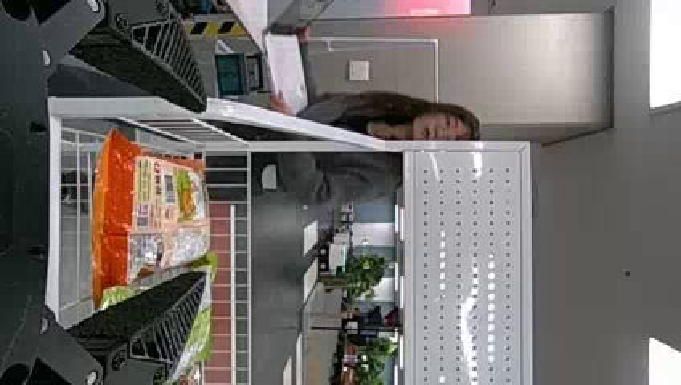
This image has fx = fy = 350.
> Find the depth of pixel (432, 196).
53.9 cm
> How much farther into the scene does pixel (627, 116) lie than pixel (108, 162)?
161.8 cm
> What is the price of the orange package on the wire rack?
The price of the package cannot be determined from the photo.
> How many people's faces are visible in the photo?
One person's face is visible.
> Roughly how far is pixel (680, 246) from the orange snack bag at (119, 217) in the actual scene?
223.8 cm
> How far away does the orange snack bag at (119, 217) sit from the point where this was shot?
34.0 cm
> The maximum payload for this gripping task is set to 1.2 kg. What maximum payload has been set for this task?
1.2 kg
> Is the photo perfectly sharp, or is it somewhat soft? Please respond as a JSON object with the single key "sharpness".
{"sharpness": "somewhat soft"}
